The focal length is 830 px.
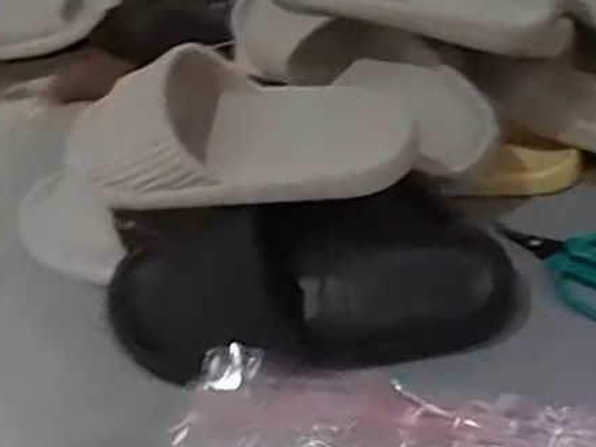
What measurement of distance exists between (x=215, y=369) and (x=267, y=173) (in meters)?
0.131

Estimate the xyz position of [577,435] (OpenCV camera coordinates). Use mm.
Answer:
(165, 125, 485)

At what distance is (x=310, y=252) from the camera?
0.558 m

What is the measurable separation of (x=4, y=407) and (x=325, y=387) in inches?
9.02

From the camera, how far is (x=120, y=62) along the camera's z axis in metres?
0.907

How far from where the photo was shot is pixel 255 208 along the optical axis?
54.7 cm

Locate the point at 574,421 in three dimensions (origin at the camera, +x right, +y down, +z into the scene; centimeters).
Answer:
(16.6, 11.9, 49.1)

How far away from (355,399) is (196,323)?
0.403 feet

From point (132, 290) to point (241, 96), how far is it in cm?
15.0

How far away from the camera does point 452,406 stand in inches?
20.26

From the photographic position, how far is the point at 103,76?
90.7cm

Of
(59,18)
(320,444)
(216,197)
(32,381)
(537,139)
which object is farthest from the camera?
(59,18)

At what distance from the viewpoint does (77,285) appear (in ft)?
2.336

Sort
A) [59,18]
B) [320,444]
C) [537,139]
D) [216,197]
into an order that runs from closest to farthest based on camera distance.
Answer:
[320,444] → [216,197] → [537,139] → [59,18]

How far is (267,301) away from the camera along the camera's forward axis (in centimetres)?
55.6

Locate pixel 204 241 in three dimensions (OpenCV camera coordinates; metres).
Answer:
(-0.061, 0.011, 0.549)

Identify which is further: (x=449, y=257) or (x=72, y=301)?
(x=72, y=301)

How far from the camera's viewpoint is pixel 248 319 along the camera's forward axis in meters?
0.560

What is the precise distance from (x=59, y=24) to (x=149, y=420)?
55.0 cm

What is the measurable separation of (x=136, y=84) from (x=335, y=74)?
6.93 inches

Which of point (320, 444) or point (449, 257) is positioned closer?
point (320, 444)

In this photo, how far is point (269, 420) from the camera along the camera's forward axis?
0.516 m
